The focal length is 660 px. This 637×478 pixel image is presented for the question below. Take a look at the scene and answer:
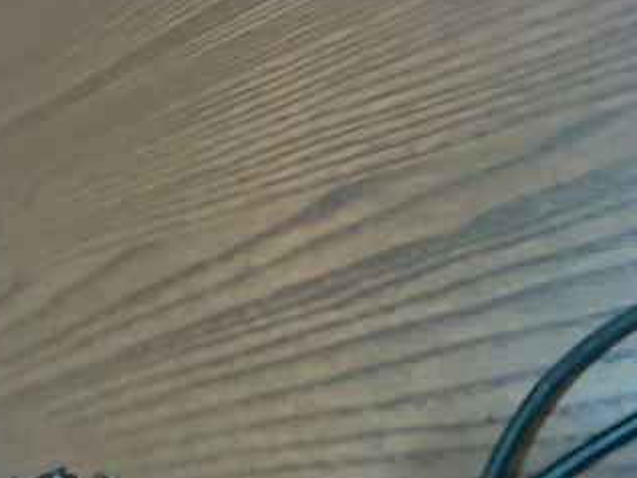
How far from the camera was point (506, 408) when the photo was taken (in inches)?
6.30

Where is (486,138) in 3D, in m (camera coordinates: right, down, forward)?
(0.046, -0.027, 0.182)

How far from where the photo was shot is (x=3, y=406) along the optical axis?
0.28 m

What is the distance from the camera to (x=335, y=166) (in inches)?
8.25

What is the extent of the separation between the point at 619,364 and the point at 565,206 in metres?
0.04

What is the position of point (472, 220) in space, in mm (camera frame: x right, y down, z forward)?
(41, -5, 178)

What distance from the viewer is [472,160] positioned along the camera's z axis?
183 millimetres

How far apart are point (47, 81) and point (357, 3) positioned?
0.19 meters

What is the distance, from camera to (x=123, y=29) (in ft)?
0.99

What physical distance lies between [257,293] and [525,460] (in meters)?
0.10

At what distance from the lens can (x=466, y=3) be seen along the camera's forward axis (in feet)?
0.65

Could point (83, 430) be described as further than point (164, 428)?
Yes

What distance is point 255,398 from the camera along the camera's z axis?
0.20 meters

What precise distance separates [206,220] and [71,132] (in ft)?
0.36

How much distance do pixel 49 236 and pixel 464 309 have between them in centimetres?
20.4

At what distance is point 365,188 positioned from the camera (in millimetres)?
201

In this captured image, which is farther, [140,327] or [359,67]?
[140,327]

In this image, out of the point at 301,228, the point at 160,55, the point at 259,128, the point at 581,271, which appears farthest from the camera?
the point at 160,55

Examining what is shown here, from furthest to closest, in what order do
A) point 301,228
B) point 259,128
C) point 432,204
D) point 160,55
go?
point 160,55, point 259,128, point 301,228, point 432,204

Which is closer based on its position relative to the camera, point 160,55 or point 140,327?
point 140,327

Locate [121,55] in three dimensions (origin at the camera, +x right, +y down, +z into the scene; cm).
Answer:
(-8.9, -8.3, 29.7)

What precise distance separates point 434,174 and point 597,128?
44 millimetres

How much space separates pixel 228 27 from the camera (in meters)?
0.26
